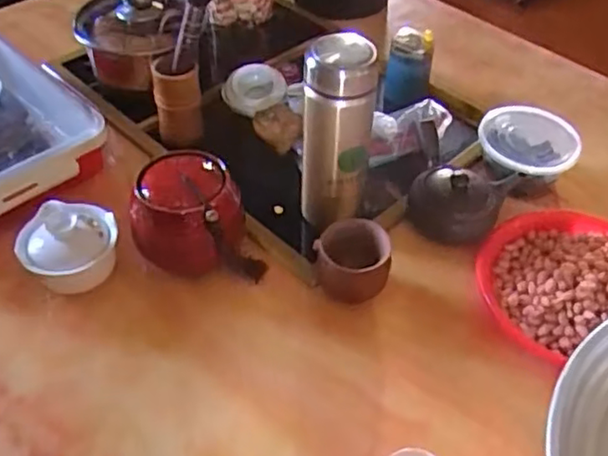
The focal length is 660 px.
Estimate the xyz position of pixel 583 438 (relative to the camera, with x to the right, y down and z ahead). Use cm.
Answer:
(21.6, 16.4, 50.3)

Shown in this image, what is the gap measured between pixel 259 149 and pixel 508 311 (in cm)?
37.4

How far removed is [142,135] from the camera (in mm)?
779

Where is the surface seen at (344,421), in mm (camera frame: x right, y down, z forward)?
(35, 164, 560)

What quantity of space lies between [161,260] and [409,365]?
0.841ft

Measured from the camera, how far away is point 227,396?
57.2cm

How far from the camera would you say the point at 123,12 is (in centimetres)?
73.3

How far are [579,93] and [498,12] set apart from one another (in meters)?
0.497

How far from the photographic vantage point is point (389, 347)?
60.7cm

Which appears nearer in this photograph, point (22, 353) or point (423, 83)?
point (22, 353)

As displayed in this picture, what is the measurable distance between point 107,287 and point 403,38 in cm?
44.9

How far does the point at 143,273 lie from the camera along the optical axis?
2.142ft

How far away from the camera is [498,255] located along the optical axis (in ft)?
2.159

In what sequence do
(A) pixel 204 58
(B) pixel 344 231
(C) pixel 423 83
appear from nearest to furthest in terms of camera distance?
1. (B) pixel 344 231
2. (C) pixel 423 83
3. (A) pixel 204 58

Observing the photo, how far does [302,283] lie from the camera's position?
2.129 feet

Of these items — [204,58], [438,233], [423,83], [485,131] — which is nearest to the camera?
[438,233]

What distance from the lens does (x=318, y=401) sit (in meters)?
0.573

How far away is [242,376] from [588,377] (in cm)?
29.1

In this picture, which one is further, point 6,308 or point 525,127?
point 525,127

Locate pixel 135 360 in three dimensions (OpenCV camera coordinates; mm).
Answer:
(-150, 118, 598)

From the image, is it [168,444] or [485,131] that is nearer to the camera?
[168,444]

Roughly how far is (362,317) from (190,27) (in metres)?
0.353

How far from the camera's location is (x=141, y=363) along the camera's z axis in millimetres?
594
